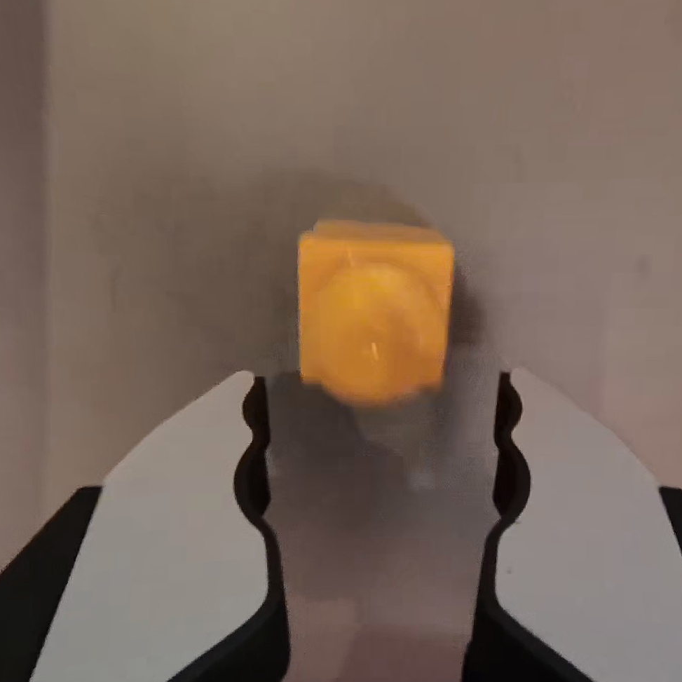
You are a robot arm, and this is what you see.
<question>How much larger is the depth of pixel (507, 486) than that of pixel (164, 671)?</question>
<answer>approx. 3.5 cm</answer>
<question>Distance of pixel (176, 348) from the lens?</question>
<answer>approx. 16.5 cm</answer>
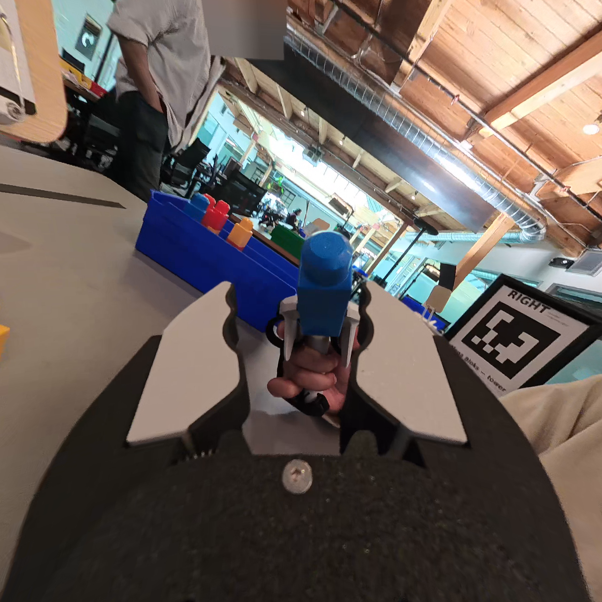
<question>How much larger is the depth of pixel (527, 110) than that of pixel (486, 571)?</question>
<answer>approx. 251.3 cm</answer>
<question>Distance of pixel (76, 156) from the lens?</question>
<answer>approx. 262.6 cm</answer>
